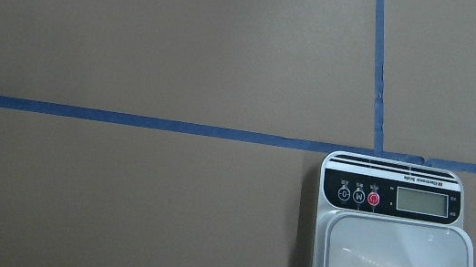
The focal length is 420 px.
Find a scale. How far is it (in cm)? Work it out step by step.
Pixel: (390, 214)
Opposite edges: (315, 239), (473, 254)
Size in pixels = √((473 - 315)² + (254 - 239)²) = 159 px
True size ≈ 14.8 cm
Depth = focal length × true size / size in pixels = 420 × 14.8 / 159 = 39.1 cm
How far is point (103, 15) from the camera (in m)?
0.39
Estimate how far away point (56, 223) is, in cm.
35.1
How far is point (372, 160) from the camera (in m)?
0.40
